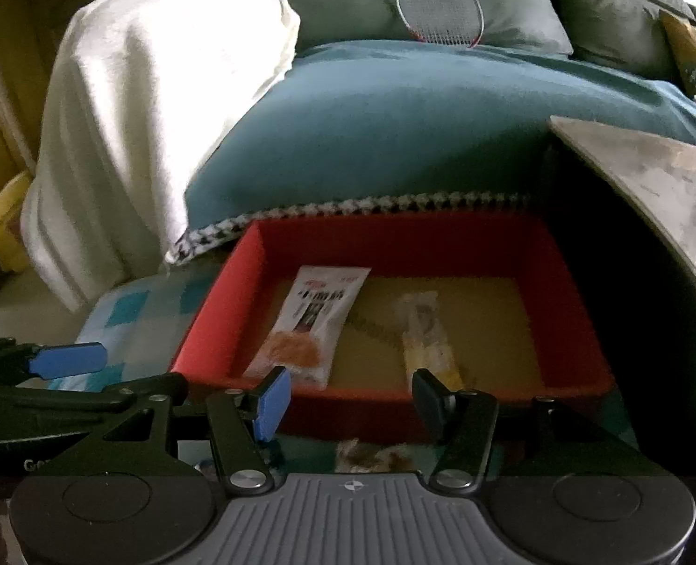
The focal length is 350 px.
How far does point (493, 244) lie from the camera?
12.15 inches

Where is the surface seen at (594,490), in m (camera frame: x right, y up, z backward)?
(0.044, -0.037, -0.042)

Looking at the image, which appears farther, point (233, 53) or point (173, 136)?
point (233, 53)

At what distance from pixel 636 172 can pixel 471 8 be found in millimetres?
675

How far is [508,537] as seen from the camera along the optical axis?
1.49 inches

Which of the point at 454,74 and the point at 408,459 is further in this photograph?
the point at 454,74

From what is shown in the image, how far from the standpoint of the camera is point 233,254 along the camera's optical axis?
0.977 feet

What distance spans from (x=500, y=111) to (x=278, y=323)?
0.951 feet

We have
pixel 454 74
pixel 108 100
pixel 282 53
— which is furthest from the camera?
pixel 282 53

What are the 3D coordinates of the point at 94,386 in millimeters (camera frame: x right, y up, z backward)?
(-267, -106, -284)

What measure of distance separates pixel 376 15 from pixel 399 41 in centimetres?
9.5

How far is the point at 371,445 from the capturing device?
0.220 metres

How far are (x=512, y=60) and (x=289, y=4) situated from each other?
0.494 meters

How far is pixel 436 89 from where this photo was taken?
1.009ft

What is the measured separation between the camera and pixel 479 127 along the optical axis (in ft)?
0.951

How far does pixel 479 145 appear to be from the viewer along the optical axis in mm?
295

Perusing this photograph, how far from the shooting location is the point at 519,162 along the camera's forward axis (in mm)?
302

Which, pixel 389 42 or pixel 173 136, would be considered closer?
pixel 173 136

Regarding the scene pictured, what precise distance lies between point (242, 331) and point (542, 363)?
0.261m

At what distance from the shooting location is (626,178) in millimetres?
189

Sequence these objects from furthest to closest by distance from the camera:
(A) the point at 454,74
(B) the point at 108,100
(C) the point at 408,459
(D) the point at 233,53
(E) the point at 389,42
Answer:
1. (E) the point at 389,42
2. (A) the point at 454,74
3. (D) the point at 233,53
4. (B) the point at 108,100
5. (C) the point at 408,459

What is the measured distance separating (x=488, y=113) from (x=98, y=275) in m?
0.534

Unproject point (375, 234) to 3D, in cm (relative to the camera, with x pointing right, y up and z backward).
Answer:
(2.5, 4.5, -32.4)
